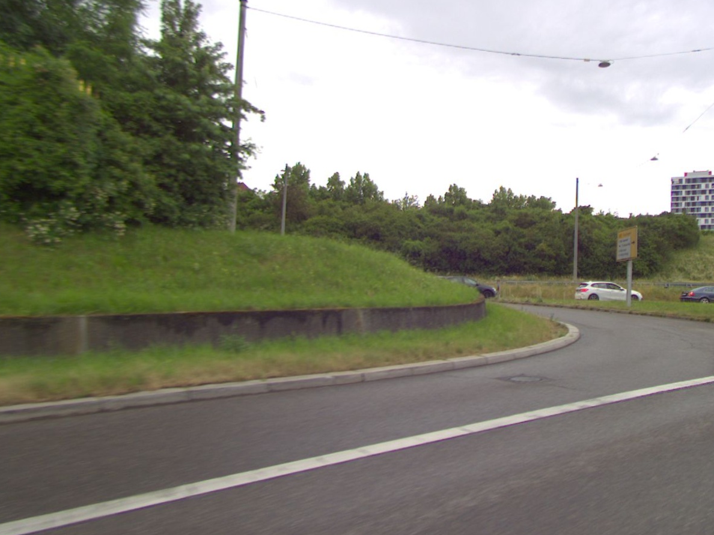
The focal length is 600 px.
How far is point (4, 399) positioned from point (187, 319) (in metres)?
3.45

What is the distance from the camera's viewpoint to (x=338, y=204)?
70.4 m

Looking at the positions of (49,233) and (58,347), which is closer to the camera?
(58,347)

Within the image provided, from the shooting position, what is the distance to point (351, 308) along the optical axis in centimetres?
1188

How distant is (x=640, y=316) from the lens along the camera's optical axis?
2214 centimetres

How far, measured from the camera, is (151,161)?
48.1 ft

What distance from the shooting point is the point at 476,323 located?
554 inches

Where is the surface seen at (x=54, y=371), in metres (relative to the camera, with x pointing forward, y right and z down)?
(7.58, -3.61, 1.22)

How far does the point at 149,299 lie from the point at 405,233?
5461 centimetres

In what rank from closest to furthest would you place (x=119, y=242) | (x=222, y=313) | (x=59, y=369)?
(x=59, y=369)
(x=222, y=313)
(x=119, y=242)

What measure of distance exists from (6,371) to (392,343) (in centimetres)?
567

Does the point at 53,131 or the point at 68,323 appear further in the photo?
the point at 53,131

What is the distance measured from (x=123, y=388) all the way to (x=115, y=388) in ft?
0.31

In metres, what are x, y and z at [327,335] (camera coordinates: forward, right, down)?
(11.10, -0.53, 1.21)

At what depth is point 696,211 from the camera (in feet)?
234

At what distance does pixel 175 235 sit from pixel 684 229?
224 feet

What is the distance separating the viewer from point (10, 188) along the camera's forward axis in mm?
12299

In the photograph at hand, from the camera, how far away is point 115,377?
757cm

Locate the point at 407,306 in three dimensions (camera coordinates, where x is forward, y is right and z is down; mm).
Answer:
(12728, 1104, 809)

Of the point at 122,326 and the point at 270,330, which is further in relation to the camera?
the point at 270,330

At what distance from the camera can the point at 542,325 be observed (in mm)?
16079

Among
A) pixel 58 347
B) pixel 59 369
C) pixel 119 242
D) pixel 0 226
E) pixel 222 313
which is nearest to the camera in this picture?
pixel 59 369

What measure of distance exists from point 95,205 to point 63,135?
141 cm
